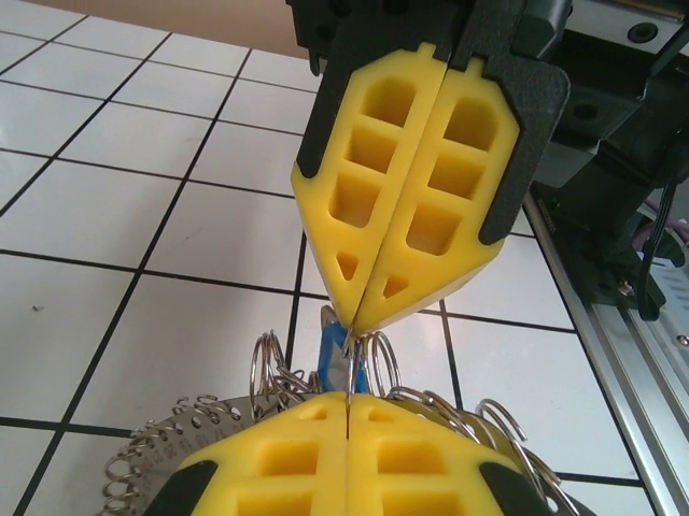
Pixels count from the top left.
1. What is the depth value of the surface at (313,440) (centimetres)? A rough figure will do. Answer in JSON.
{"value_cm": 7}
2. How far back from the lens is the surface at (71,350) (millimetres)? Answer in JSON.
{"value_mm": 223}
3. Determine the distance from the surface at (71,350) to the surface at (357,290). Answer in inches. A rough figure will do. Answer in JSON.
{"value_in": 8}
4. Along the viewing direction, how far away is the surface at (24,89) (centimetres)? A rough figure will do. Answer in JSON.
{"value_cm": 38}
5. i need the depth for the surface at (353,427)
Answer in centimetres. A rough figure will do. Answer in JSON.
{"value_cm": 8}
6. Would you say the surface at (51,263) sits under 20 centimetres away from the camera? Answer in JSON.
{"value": false}
